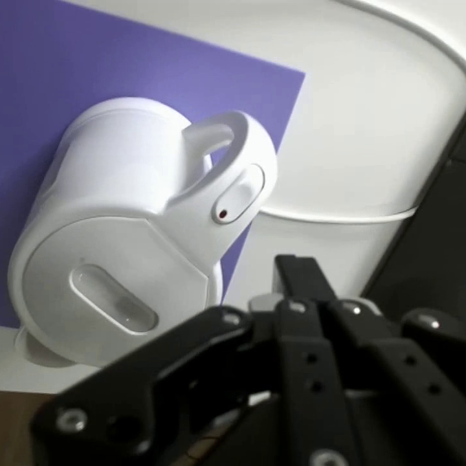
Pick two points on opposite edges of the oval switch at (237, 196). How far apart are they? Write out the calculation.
True span ≈ 3.8 cm
Endpoints: (216, 221), (261, 171)
Span in the image = sqrt((261 - 216)^2 + (221 - 171)^2) = 67 px
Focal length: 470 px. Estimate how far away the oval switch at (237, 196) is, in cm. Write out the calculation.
Distance = focal length * true span / span in the image = 470 * 3.8 / 67 = 26.7 cm
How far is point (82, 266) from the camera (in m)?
0.259
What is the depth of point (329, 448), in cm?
7.1
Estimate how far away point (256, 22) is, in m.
0.369
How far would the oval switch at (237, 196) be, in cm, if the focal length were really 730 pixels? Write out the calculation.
Distance = focal length * true span / span in the image = 730 * 3.8 / 67 = 41.4 cm
